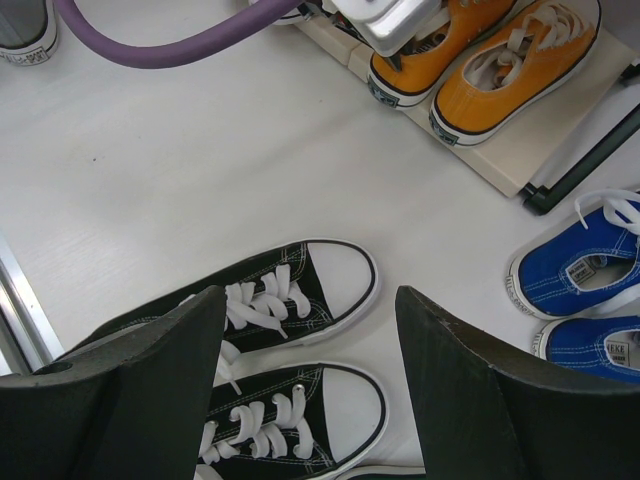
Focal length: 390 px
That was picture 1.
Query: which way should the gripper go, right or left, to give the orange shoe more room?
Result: Left
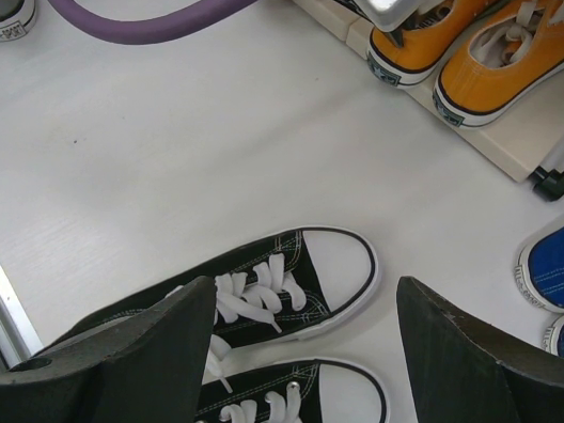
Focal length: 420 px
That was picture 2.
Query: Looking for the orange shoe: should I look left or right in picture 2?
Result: Right
